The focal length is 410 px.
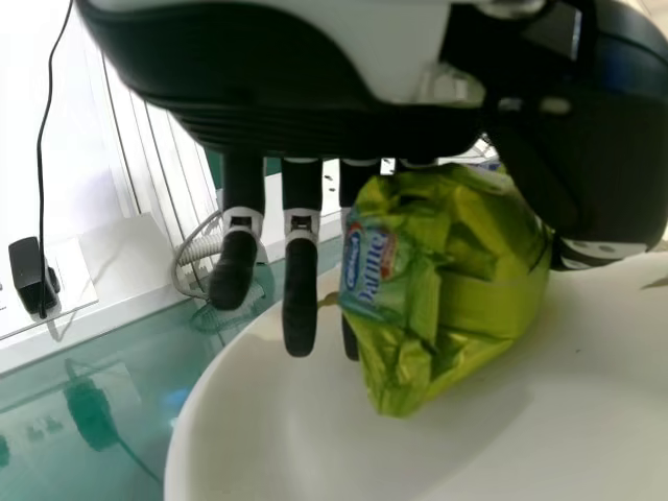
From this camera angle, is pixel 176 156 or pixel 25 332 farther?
pixel 176 156

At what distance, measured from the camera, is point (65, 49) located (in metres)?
0.34

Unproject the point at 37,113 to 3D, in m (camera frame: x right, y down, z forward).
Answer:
(-0.300, -0.127, 0.322)

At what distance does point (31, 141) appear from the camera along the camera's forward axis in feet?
1.05

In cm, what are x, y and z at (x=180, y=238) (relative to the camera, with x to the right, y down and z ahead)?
(-16.3, -0.3, 39.4)

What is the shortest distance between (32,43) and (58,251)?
229mm

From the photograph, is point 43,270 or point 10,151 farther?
point 10,151

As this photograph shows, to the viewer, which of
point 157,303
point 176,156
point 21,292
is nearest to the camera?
point 21,292

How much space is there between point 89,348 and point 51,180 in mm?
180

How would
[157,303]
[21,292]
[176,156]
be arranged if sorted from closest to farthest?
[21,292], [157,303], [176,156]

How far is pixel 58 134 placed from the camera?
0.33 meters

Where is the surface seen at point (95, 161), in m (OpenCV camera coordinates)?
(-0.242, -0.079, 0.353)

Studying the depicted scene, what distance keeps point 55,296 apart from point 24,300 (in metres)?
0.03

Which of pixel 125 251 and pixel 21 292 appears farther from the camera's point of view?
pixel 125 251

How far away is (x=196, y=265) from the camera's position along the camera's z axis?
369 mm

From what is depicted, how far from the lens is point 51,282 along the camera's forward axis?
10.26 inches

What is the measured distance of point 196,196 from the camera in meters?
0.41

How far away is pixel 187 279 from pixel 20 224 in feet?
0.57

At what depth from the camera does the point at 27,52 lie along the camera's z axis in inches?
12.42

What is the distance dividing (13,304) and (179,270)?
5.60 inches

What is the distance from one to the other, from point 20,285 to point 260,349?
213mm

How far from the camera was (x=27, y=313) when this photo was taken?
0.836 feet

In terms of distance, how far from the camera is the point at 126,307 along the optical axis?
0.959ft
